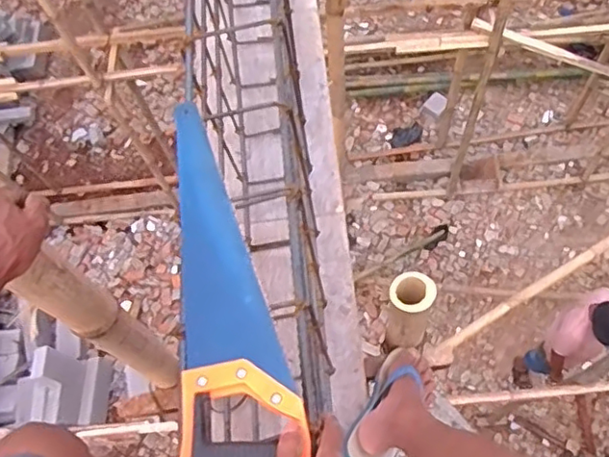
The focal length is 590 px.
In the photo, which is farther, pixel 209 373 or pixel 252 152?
pixel 252 152

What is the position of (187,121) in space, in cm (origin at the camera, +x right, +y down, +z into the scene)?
(-13.9, -12.7, 71.3)

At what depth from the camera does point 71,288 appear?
2.259 feet

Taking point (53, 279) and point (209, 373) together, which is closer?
point (209, 373)

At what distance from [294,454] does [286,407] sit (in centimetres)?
5.1

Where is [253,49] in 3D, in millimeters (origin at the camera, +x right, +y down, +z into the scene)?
(-124, -438, 1448)

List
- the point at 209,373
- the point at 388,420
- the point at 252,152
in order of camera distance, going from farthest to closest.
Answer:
the point at 252,152 → the point at 388,420 → the point at 209,373

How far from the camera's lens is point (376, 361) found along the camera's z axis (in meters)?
1.16

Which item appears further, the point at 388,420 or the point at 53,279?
the point at 388,420

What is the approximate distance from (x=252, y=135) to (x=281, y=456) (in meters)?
0.89

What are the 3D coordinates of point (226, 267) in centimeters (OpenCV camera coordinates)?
(-8.4, 4.2, 65.0)

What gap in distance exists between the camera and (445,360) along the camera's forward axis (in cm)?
115.2

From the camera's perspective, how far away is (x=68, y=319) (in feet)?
2.36

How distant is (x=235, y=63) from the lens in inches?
54.94

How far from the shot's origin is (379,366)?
1.16 meters

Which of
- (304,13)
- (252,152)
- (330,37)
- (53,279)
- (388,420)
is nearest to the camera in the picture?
(53,279)

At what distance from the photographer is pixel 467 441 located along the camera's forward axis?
0.74 metres

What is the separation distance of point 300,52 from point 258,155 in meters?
0.28

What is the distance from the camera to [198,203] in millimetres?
677

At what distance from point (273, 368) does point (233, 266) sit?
4.69 inches

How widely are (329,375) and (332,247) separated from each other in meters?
0.26

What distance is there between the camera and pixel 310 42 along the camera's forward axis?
1.44 metres

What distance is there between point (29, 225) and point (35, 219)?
0.01 metres
